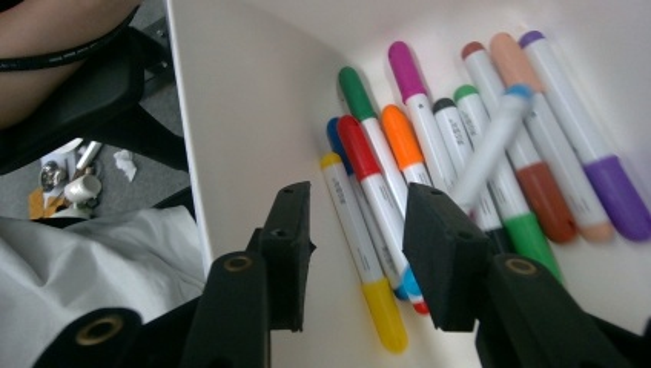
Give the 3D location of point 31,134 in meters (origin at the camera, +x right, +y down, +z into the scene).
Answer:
(-0.302, -0.051, 0.342)

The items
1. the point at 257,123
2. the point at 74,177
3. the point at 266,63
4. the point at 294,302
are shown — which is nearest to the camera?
the point at 294,302

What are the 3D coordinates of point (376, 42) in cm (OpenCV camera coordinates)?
(3.7, -10.1, 23.6)

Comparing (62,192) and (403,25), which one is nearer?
(403,25)

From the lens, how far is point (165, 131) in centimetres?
46.8

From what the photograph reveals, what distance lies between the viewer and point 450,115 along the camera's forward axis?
0.702 ft

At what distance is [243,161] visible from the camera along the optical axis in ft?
0.465

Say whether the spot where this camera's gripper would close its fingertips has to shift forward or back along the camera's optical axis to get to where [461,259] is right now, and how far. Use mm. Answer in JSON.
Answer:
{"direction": "back", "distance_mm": 40}

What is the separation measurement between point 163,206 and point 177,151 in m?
0.091

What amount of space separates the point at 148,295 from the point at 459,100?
0.339 metres

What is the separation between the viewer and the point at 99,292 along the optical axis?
334 millimetres

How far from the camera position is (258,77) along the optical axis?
6.84 inches

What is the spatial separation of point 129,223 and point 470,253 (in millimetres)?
447

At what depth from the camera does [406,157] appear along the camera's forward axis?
216 millimetres

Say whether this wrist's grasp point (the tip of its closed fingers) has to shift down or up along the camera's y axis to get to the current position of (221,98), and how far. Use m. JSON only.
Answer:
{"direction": "up", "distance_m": 0.042}

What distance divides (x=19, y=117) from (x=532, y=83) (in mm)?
456

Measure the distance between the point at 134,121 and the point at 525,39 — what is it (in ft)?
1.360

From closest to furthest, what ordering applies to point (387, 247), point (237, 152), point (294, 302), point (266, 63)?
point (294, 302), point (237, 152), point (266, 63), point (387, 247)

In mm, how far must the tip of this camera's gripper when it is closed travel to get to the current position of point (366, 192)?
108

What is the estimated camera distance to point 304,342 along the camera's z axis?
0.136 meters

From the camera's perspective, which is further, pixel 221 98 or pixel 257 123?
pixel 257 123

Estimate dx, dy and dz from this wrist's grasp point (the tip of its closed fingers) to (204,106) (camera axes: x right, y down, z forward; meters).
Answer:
(-0.056, -0.037, 0.017)

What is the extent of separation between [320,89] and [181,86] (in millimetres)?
125

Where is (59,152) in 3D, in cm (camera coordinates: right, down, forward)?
(-109.8, -13.0, 136.7)

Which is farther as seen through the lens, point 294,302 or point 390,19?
point 390,19

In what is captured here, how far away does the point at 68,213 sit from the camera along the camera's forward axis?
4.193ft

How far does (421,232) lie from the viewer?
0.091 metres
